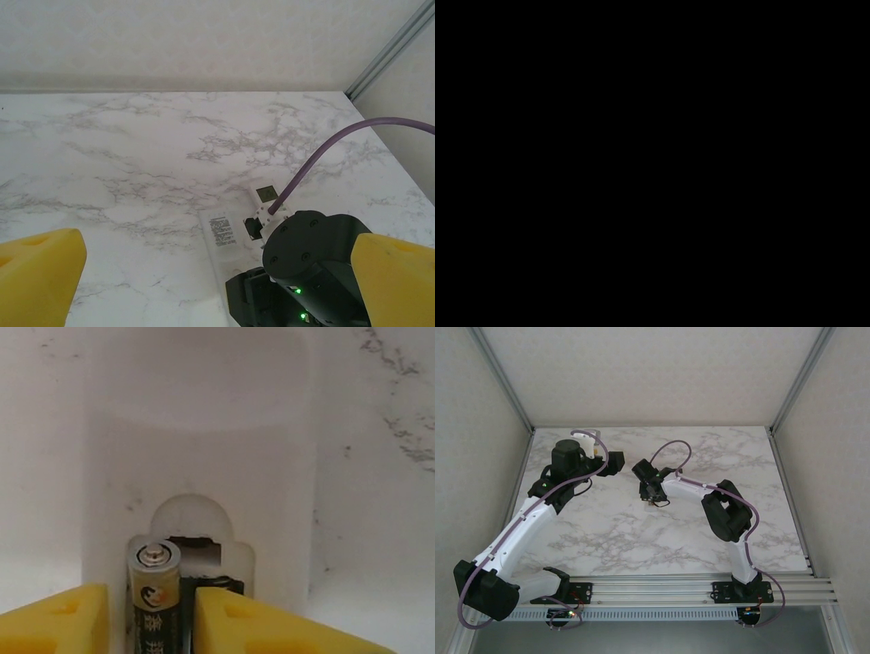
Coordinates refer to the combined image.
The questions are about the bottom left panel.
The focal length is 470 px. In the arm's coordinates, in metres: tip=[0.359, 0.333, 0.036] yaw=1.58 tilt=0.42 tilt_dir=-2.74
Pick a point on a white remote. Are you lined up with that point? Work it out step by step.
White remote: pixel (198, 436)
Going straight down, the gripper lands at: (153, 610)
Gap right in the image ≈ 0.009 m
Gap up in the image ≈ 0.034 m
Image right, in the arm's axes = (cos(yaw), sin(yaw)) = (cos(1.58), sin(1.58)) = (-0.009, 1.000)
Image up, in the arm's axes = (-sin(yaw), cos(yaw)) = (-1.000, -0.009)
Move = gap right * image right + gap up * image up = 0.009 * (-0.009, 1.000) + 0.034 * (-1.000, -0.009) = (-0.034, 0.009) m
New position = tip + move = (0.359, 0.333) + (-0.034, 0.009) = (0.325, 0.342) m
Length of the move = sqrt((-0.034)^2 + 0.009^2) = 0.035 m
Lined up (within 0.02 m)? 0.035 >= 0.02, so no
